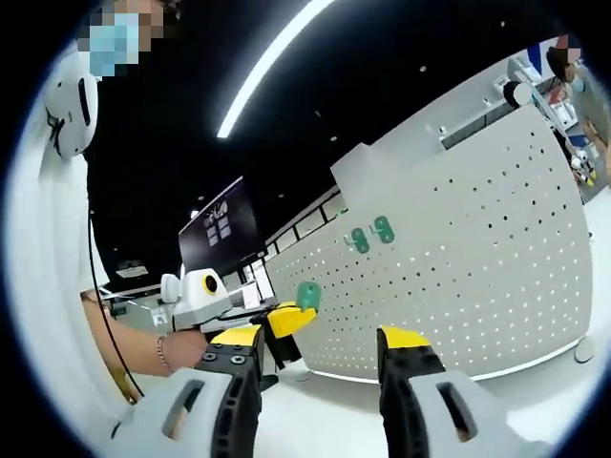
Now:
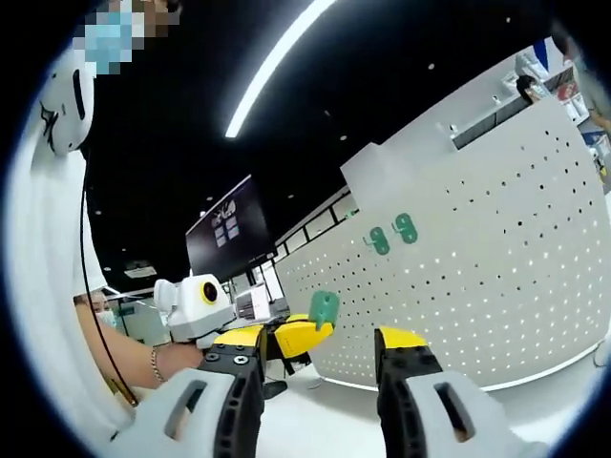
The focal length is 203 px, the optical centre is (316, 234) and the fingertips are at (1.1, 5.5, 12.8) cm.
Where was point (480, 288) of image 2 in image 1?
[453, 284]
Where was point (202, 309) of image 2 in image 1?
[205, 299]
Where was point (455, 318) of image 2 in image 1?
[429, 312]
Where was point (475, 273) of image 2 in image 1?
[451, 269]
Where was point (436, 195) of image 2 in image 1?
[423, 193]
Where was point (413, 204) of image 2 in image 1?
[400, 202]
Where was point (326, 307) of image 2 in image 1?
[310, 295]
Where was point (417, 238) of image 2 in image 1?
[394, 238]
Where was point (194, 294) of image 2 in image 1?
[197, 286]
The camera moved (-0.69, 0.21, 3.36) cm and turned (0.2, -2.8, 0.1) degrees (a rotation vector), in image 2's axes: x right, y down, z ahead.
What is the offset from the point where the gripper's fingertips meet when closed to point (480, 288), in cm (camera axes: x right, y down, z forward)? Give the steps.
In image 1: (453, 284)
Lens distortion: too large to triangulate
Estimated depth ≈ 19.4 cm
Right of the camera ≈ 21.5 cm
Down from the camera ≈ 7.1 cm
From the fingertips = (right, down, depth) - fingertips = (21.5, 7.1, 19.4) - (1.1, 5.5, 12.8) = (20.4, 1.6, 6.6) cm
Between the fingers? no
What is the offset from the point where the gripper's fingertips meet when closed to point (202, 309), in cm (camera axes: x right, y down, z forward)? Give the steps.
In image 1: (205, 299)
Lens distortion: too large to triangulate
Estimated depth ≈ 15.3 cm
Right of the camera ≈ -10.3 cm
Down from the camera ≈ 6.8 cm
From the fingertips = (right, down, depth) - fingertips = (-10.3, 6.8, 15.3) - (1.1, 5.5, 12.8) = (-11.4, 1.3, 2.5) cm
Between the fingers? no
